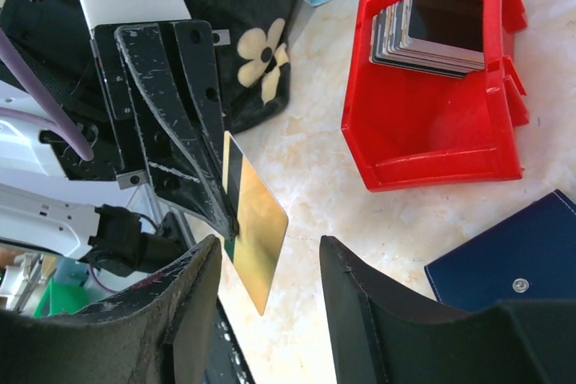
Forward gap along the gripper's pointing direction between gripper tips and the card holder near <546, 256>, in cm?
2.5 centimeters along the approach axis.

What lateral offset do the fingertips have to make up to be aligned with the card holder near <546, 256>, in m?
For the card holder near <546, 256>: 0.166 meters right.

